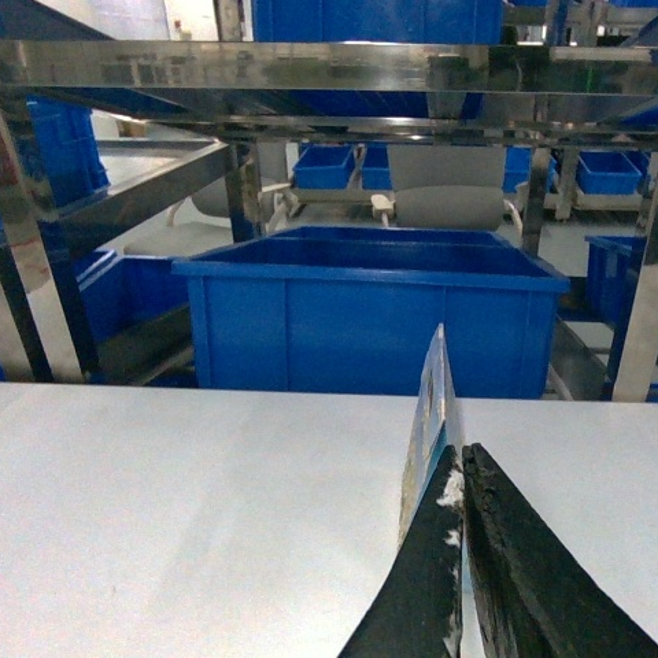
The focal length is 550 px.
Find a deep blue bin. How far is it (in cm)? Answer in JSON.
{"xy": [294, 314], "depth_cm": 65.6}
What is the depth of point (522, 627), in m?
0.07
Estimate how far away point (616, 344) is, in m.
0.61
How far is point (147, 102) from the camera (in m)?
0.65
